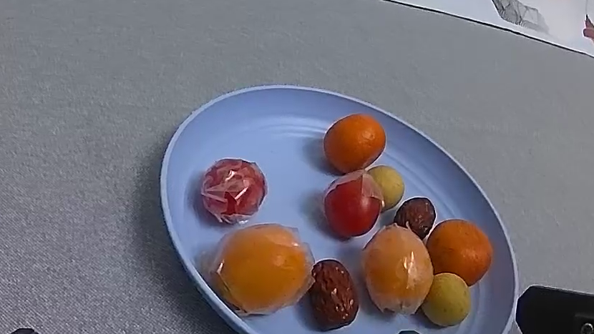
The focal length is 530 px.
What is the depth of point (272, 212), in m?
0.284
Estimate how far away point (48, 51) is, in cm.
34.4
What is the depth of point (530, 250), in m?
0.323
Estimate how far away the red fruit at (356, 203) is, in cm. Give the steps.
Actual size ~ 3.3 cm
Edge pixels: (325, 215), (382, 194)
Size in the image = sqrt((382 - 325)**2 + (215 - 194)**2) = 61 px
Distance = focal length * actual size / size in the image = 530 * 3.3 / 61 = 28.7 cm
